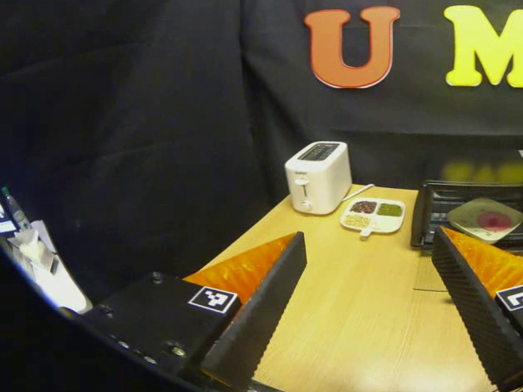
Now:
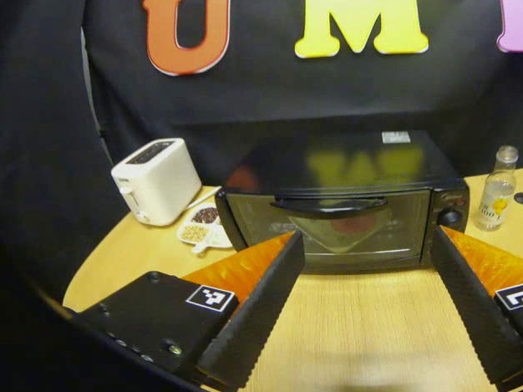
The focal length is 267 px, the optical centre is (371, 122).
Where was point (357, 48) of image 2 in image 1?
[494, 82]
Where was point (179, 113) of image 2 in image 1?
[337, 120]
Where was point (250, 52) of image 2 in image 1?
[406, 75]
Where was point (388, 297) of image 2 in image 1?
hidden
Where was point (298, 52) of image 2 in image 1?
[449, 80]
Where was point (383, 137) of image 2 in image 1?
[521, 153]
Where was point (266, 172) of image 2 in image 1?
[451, 172]
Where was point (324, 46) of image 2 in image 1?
[469, 77]
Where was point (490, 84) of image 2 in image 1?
out of view
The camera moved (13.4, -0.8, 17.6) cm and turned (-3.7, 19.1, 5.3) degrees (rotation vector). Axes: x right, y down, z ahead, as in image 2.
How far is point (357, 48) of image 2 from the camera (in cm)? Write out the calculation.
In image 1: (494, 82)
Lens distortion: too large to triangulate
Estimated depth ≈ 62.2 cm
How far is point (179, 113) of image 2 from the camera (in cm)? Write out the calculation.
In image 1: (337, 120)
Lens distortion: too large to triangulate
Estimated depth ≈ 56.9 cm
